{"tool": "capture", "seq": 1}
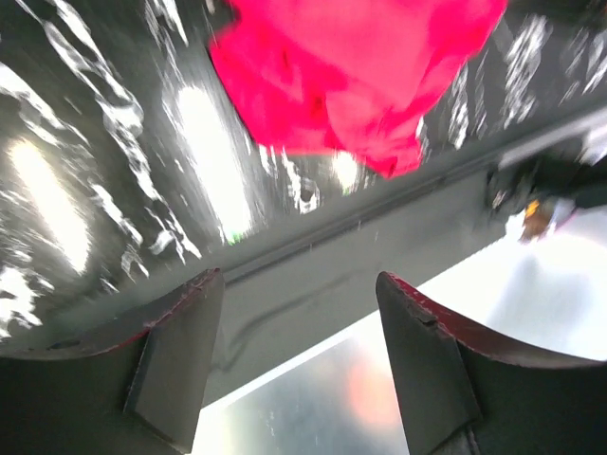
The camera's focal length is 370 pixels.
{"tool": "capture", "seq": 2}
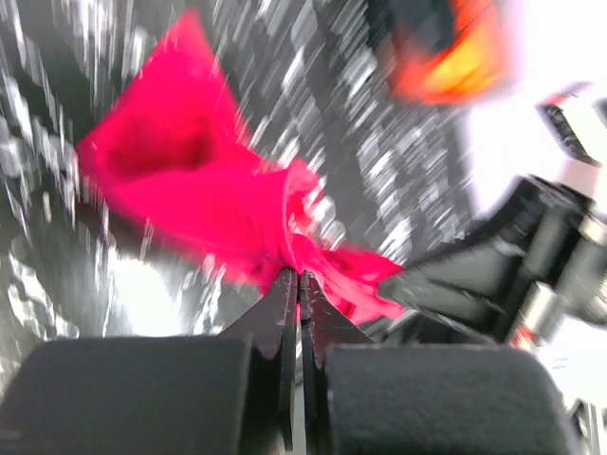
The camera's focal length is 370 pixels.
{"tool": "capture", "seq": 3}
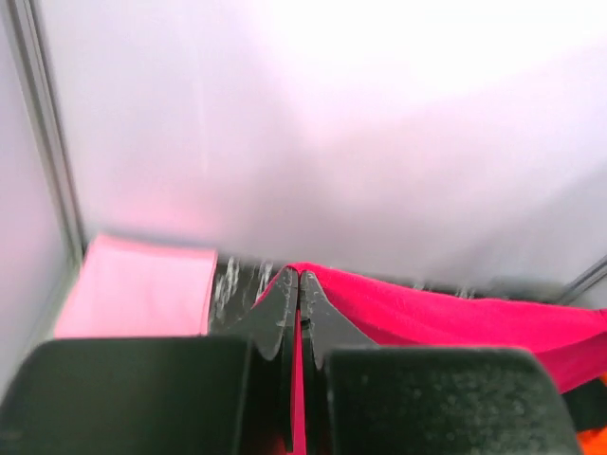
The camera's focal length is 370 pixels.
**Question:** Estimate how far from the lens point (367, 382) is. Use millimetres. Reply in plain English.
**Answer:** The range from the camera to point (367, 382) is 32 mm.

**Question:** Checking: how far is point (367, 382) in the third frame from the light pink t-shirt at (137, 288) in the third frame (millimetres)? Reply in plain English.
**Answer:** The distance of point (367, 382) in the third frame from the light pink t-shirt at (137, 288) in the third frame is about 751 mm.

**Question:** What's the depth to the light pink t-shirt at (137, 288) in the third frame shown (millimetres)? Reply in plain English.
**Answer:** The z-distance from the camera to the light pink t-shirt at (137, 288) in the third frame shown is 703 mm.

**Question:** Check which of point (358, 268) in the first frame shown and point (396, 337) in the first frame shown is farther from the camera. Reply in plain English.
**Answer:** Between point (358, 268) in the first frame shown and point (396, 337) in the first frame shown, the greater distance from the camera belongs to point (358, 268) in the first frame shown.

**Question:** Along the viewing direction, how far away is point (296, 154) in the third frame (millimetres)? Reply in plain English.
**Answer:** The camera depth at point (296, 154) in the third frame is 634 mm.

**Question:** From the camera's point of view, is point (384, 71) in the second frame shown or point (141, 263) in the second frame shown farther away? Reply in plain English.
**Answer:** Of point (141, 263) in the second frame shown and point (384, 71) in the second frame shown, the more distant from the viewpoint is point (384, 71) in the second frame shown.

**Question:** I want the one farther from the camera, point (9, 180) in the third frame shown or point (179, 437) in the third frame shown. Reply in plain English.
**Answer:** Ranking point (9, 180) in the third frame shown and point (179, 437) in the third frame shown by depth, the farther comes out as point (9, 180) in the third frame shown.

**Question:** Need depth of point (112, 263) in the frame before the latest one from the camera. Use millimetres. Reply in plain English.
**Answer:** Relative to the camera, point (112, 263) in the frame before the latest one sits at a depth of 367 mm.

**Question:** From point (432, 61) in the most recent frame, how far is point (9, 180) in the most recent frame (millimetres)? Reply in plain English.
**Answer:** Straight-line distance, point (432, 61) in the most recent frame to point (9, 180) in the most recent frame: 607 mm.

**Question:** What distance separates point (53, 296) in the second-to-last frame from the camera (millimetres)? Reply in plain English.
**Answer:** Point (53, 296) in the second-to-last frame sits 337 mm from the camera.

